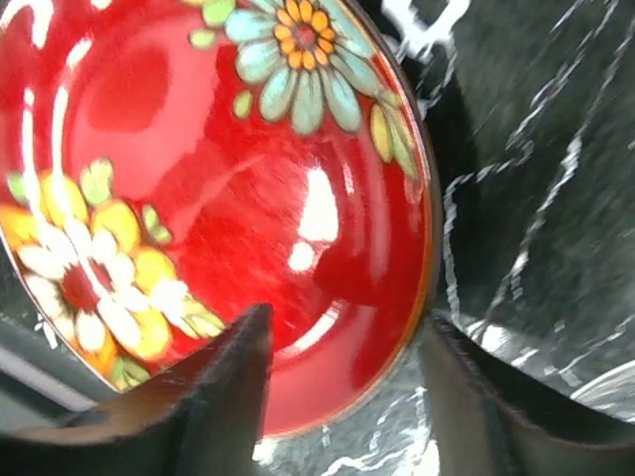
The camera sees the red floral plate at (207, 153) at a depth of one hundred sixty-two millimetres.
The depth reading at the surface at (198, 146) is one hundred sixty-three millimetres.
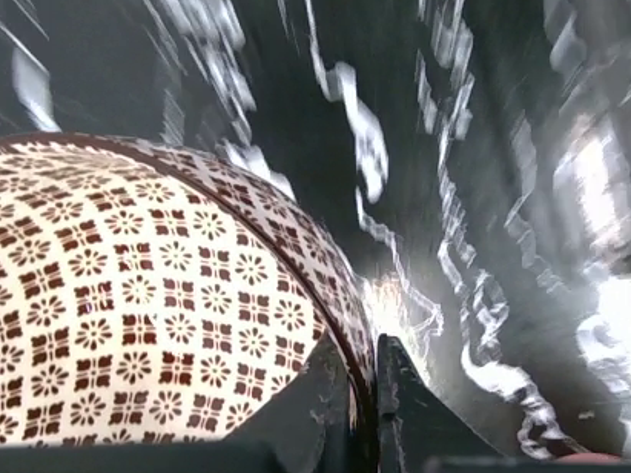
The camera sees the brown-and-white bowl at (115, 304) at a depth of one hundred seventy-eight millimetres.
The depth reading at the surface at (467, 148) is two hundred fifty-seven millimetres.
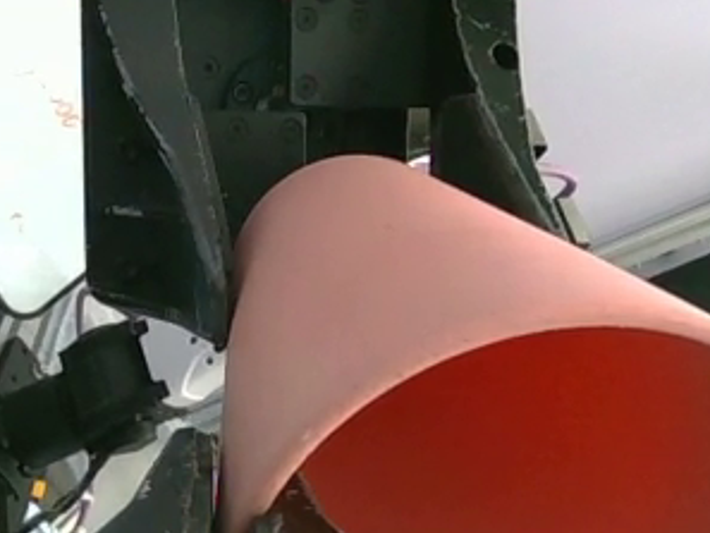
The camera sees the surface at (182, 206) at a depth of one hundred ninety-nine millimetres.
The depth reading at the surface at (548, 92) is nine hundred thirty-three millimetres.
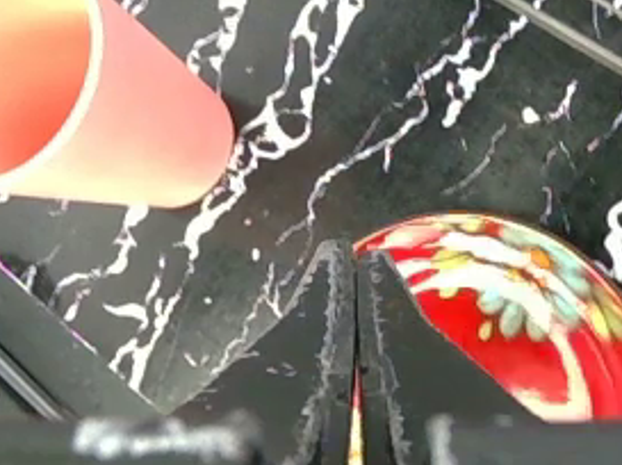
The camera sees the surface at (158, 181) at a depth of three hundred sixty-five millimetres.
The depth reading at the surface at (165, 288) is four hundred twelve millimetres.
